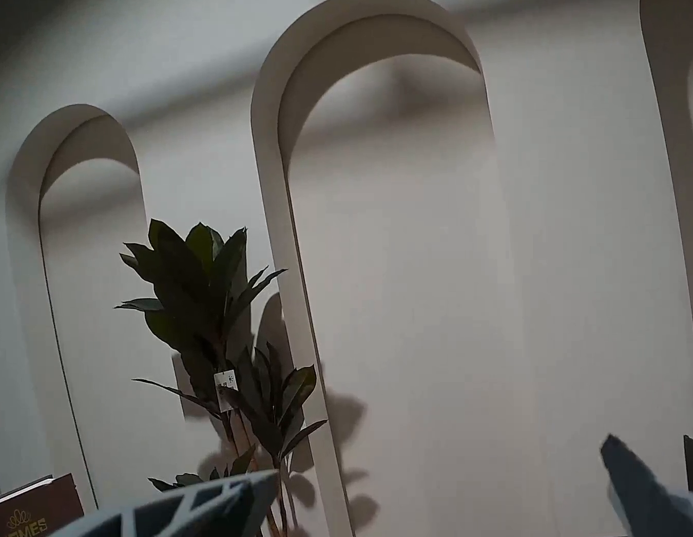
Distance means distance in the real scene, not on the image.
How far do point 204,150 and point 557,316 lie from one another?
1.335 m

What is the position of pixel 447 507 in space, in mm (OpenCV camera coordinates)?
(353, 881, 1720)

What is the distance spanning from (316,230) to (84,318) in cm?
118.0

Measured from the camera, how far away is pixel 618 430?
53.03 inches

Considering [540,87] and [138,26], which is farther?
[138,26]

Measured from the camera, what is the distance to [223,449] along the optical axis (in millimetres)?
1832

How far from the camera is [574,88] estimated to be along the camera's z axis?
4.695ft

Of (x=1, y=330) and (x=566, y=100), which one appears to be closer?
(x=566, y=100)

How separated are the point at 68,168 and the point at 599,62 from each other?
220.9cm

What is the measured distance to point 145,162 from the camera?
1.963 meters

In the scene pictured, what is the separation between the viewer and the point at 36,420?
2.176m

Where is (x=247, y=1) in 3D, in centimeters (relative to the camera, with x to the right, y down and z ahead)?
(-36.1, -94.0, 183.3)

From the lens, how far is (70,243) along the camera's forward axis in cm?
234.7

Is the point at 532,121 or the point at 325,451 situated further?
the point at 325,451

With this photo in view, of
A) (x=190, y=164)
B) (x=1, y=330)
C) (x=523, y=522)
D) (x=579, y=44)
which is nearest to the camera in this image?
(x=579, y=44)

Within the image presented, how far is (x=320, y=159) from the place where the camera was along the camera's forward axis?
1.929m

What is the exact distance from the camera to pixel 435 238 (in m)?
1.759

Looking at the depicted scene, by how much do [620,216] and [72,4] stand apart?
2.312 m

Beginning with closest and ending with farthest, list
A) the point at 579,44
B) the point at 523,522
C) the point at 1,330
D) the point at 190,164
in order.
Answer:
1. the point at 579,44
2. the point at 523,522
3. the point at 190,164
4. the point at 1,330

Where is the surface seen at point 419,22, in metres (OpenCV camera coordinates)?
(0.241, -0.880, 1.806)

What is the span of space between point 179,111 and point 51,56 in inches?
30.78

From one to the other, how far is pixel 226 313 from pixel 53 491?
1.124 m

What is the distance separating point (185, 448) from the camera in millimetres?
2108
